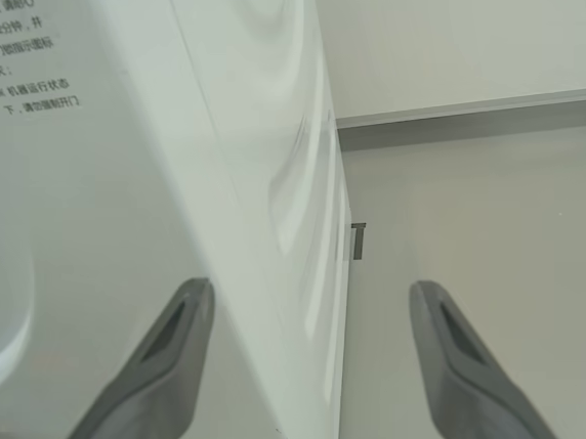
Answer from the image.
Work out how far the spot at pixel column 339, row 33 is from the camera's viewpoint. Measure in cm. Approximately 73.7 centimeters.
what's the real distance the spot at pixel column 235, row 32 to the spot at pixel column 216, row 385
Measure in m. Roughly 0.194 meters in a straight line.
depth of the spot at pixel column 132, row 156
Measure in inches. Estimated at 7.3 inches.
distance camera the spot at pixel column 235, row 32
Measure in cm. The camera is 27.5 centimeters from the spot at pixel column 235, row 32.
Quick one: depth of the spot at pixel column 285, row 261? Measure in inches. Somewhere near 13.3 inches.
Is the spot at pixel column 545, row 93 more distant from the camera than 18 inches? yes
